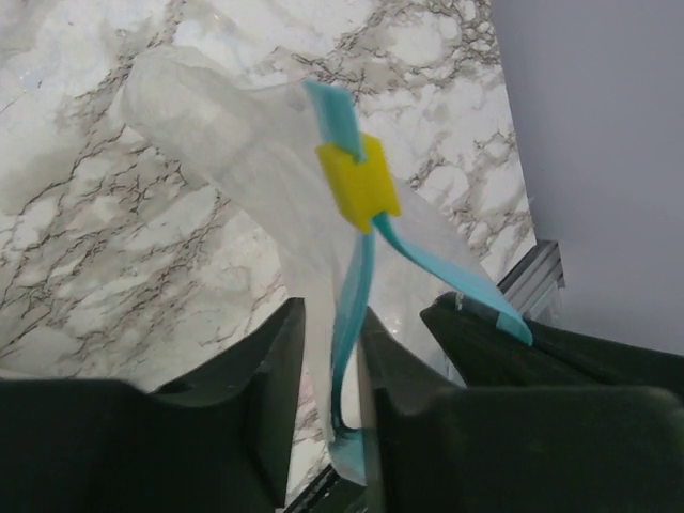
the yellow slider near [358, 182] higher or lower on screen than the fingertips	higher
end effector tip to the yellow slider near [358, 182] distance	2 in
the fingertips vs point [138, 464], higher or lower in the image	higher
